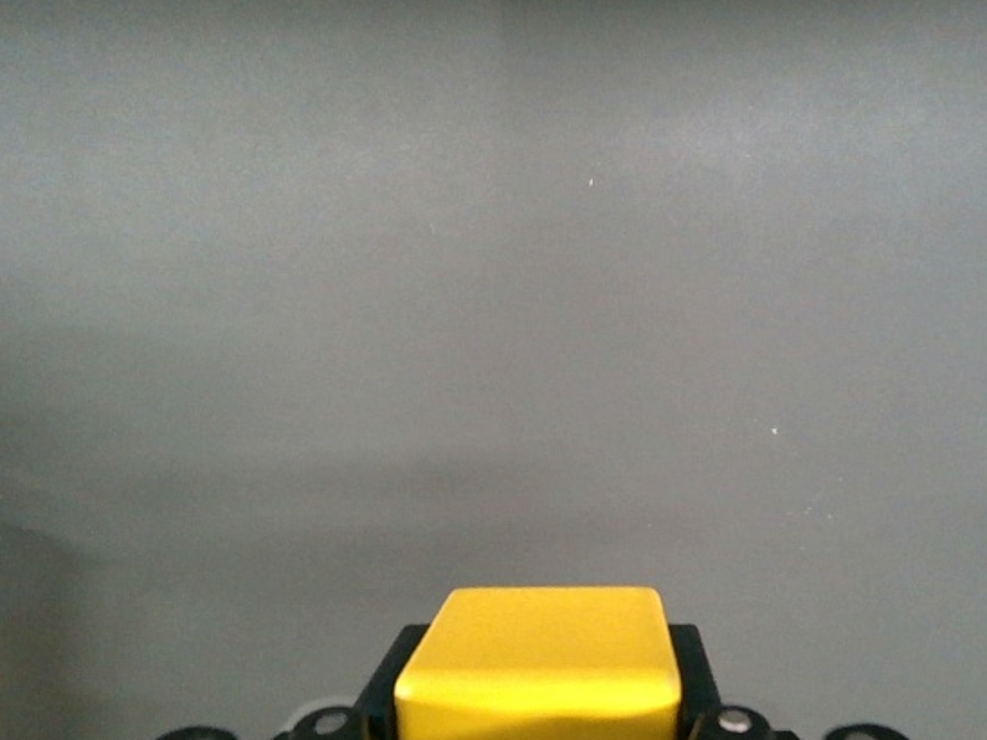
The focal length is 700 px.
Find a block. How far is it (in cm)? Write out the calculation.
Pixel: (537, 717)
Edges: (397, 720), (679, 720)
Size in pixels = 679 - 397 = 282 px
Real size: about 4.7 cm
Distance from the camera = focal length * real size / size in pixels = 700 * 4.7 / 282 = 11.7 cm
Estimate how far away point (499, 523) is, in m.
0.570
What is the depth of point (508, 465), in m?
0.558
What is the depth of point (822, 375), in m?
0.533
